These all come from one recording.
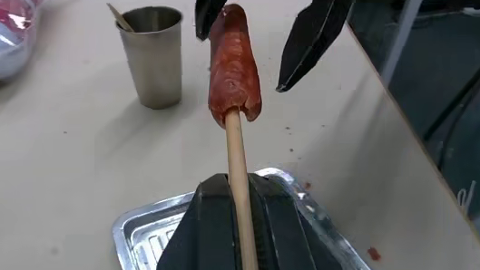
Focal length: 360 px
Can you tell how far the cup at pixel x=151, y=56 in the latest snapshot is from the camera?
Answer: About 33 centimetres.
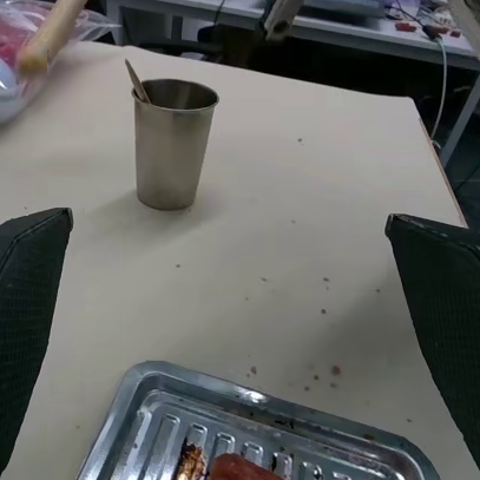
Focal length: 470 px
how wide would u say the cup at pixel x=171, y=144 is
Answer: About 5 centimetres.
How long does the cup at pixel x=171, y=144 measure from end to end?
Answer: About 10 centimetres.
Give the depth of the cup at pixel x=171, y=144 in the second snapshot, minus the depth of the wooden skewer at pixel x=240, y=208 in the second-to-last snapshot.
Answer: 25 centimetres.
